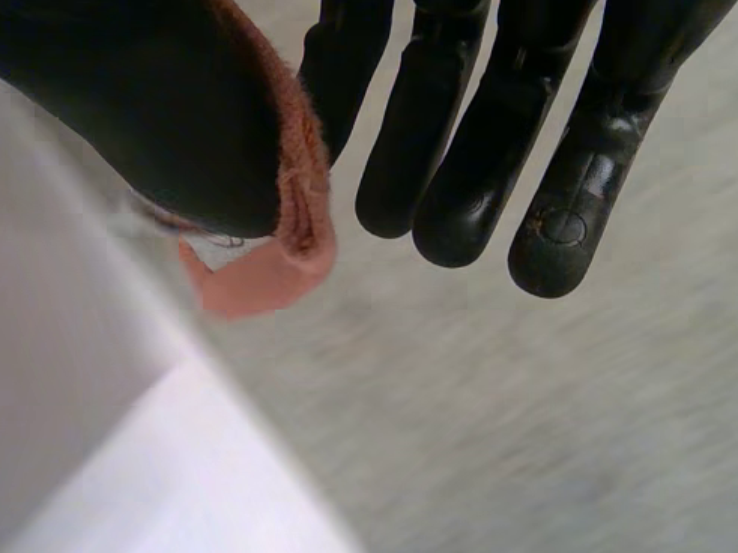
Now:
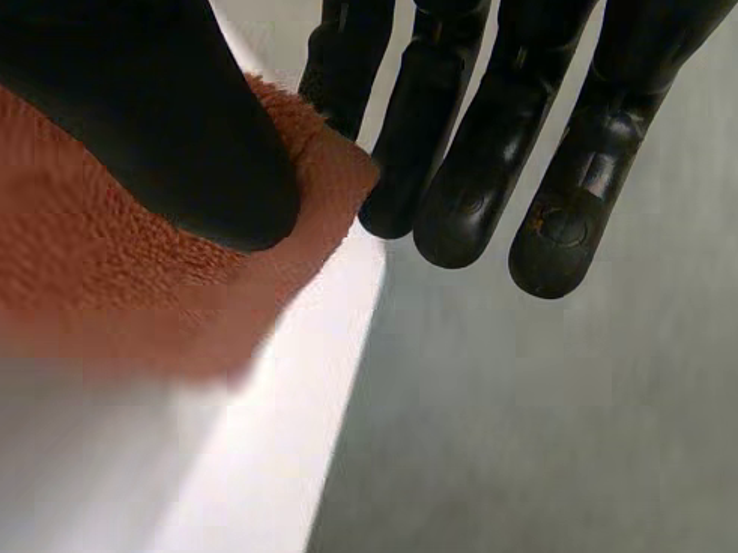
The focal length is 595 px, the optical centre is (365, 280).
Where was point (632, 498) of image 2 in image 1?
out of view
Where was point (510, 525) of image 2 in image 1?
out of view
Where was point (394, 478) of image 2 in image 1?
out of view
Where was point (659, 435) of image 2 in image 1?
out of view
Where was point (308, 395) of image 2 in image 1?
out of view
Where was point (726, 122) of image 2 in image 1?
[678, 452]
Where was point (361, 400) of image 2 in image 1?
out of view
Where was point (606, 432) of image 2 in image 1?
out of view
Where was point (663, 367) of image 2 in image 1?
out of view
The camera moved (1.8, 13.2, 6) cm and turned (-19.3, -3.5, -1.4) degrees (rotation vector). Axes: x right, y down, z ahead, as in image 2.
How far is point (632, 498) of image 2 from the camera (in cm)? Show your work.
Match in image 1: out of view, so can't triangulate
Depth ≈ 80.5 cm
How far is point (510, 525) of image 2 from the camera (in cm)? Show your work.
Match in image 1: out of view, so can't triangulate
Depth ≈ 86.6 cm
